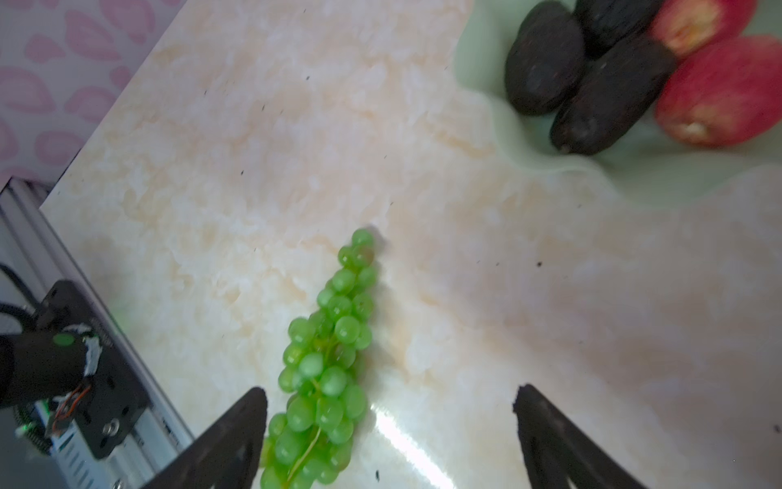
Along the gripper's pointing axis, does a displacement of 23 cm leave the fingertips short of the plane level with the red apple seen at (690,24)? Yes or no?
No

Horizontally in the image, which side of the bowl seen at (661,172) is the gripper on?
Left

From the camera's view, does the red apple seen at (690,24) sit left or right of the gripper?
Right

